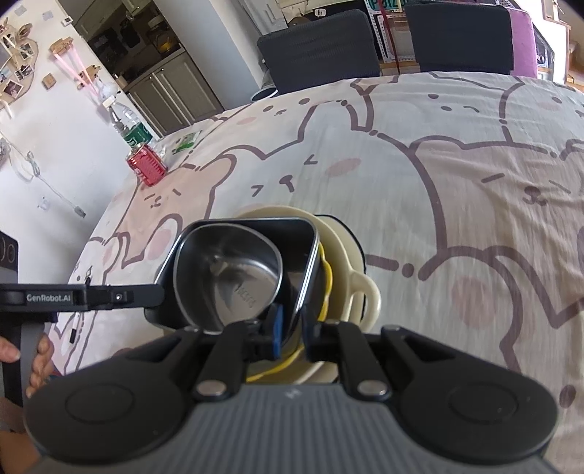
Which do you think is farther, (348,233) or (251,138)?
(251,138)

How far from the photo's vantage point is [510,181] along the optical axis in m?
0.237

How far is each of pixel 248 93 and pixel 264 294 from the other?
2.362 m

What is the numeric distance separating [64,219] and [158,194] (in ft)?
2.266

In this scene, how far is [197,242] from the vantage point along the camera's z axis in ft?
0.690

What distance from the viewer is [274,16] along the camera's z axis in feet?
5.779

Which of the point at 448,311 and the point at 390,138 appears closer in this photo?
the point at 448,311

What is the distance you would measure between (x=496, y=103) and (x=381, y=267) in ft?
1.209

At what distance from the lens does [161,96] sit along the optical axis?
2212 mm

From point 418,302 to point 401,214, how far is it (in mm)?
103

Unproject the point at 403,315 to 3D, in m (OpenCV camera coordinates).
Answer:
(0.098, 0.060, 0.221)

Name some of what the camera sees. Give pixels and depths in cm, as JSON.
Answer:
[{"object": "steel bowl", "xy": [233, 280], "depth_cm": 20.7}, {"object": "black bowl", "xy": [295, 244], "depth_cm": 19.3}]

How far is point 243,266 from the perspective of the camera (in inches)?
8.20

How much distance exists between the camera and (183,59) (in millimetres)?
1823

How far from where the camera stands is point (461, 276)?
21.5cm

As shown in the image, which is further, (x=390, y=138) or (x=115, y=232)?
(x=115, y=232)

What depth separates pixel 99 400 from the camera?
0.043 m

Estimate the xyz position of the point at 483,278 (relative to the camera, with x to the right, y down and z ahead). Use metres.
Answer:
(0.176, 0.028, 0.204)
